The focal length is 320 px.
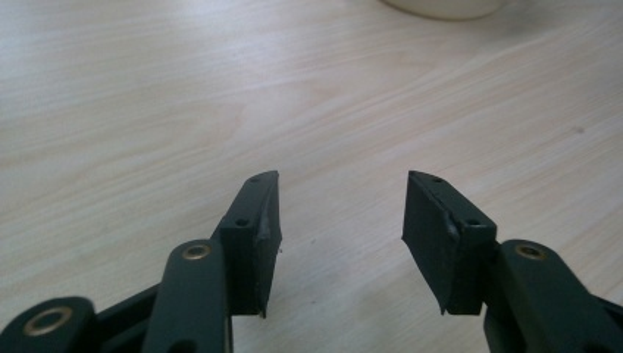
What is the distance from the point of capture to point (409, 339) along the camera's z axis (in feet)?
0.394

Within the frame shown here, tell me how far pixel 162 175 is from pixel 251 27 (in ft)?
0.472

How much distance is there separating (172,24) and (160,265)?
18.9 cm

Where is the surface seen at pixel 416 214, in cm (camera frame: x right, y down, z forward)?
(3.1, 1.1, 9.5)

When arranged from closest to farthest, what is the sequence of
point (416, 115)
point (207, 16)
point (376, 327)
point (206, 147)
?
point (376, 327) < point (206, 147) < point (416, 115) < point (207, 16)

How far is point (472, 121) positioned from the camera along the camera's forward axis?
0.195 m

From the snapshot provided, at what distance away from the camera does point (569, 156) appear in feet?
0.599

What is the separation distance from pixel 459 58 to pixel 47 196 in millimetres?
265

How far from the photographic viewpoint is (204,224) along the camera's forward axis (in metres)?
0.143

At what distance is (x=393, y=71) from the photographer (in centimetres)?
21.9

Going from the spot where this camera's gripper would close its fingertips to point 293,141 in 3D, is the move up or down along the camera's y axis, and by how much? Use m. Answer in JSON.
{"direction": "up", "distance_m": 0.027}

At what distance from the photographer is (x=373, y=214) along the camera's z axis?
15.2 cm

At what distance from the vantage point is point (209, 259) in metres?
0.066

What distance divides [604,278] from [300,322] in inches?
5.31

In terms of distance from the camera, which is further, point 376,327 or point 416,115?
point 416,115

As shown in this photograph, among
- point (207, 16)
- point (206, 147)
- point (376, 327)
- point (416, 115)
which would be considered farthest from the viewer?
point (207, 16)

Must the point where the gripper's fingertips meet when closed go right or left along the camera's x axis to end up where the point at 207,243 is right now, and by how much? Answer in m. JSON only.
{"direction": "left", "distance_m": 0.033}

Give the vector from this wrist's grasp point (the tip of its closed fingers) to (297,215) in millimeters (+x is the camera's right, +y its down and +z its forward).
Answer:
(-16, 10, 35)

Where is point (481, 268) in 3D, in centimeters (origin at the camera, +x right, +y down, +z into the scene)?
(3.9, 2.1, 7.2)

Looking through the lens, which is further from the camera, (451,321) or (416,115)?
(416,115)

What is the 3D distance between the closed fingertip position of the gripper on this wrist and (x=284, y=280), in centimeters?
4.4

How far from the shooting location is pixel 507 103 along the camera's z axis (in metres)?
0.207

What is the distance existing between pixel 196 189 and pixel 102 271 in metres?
0.050

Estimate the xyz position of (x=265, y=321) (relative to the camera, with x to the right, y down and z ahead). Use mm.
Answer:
(-18, 55, 121)

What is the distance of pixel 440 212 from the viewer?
7.9 cm

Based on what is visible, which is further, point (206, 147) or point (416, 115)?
point (416, 115)

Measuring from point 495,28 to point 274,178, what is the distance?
26.5cm
